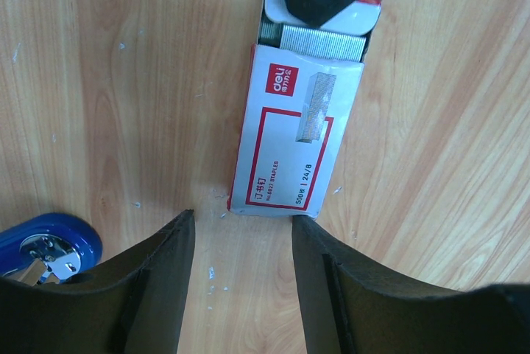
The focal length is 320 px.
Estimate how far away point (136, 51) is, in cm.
11.7
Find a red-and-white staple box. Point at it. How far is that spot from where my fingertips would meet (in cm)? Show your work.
Where the fingertips would meet: pixel (242, 217), depth ≈ 14.9 cm
Red-and-white staple box: pixel (293, 136), depth ≈ 12.1 cm
Ahead = object depth - fingertip depth = 12.1 - 14.9 = -2.8 cm
Right of the fingertips ≈ 1.9 cm
Down from the fingertips ≈ -3.4 cm
Distance = √(ahead² + right² + down²) = √((-2.8)² + 1.9² + (-3.4)²) = 4.8 cm
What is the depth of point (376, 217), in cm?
15.3
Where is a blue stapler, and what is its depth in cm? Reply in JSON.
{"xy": [16, 247], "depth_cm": 14.9}
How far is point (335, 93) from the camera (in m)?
0.113
